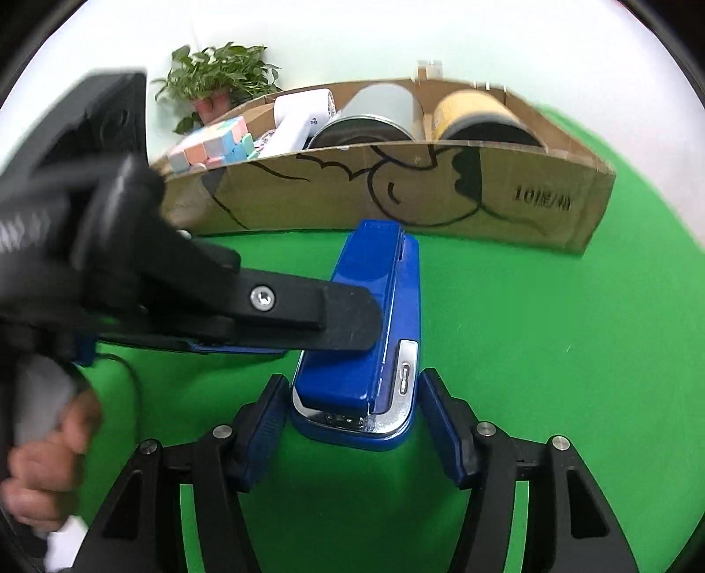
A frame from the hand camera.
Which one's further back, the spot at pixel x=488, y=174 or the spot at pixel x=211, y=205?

The spot at pixel x=211, y=205

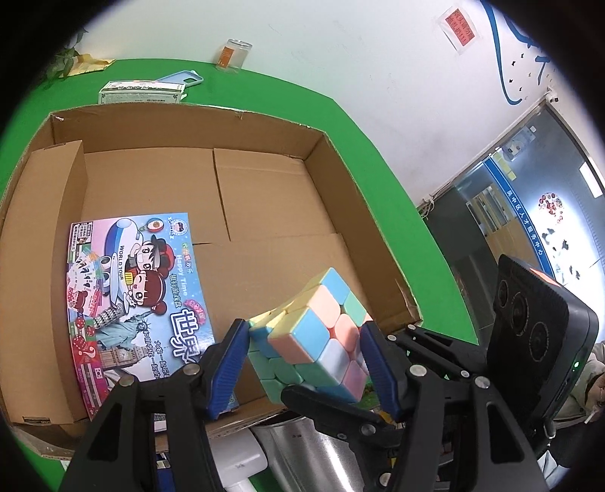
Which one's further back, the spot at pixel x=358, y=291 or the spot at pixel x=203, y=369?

The spot at pixel x=358, y=291

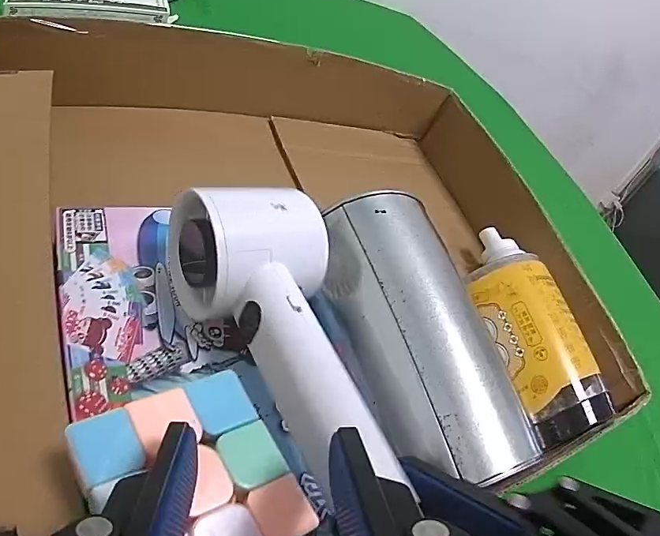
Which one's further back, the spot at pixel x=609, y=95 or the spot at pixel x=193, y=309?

The spot at pixel x=609, y=95

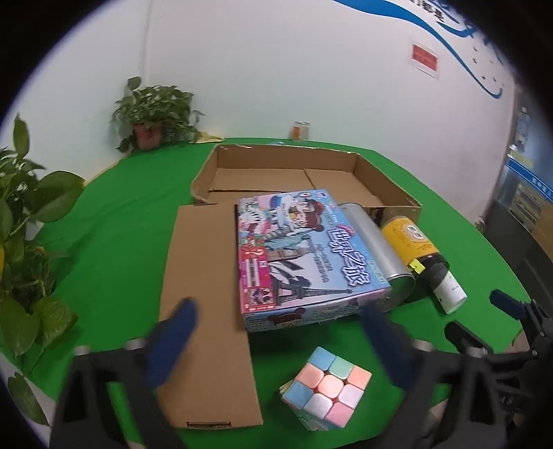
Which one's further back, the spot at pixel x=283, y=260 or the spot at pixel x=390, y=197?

The spot at pixel x=390, y=197

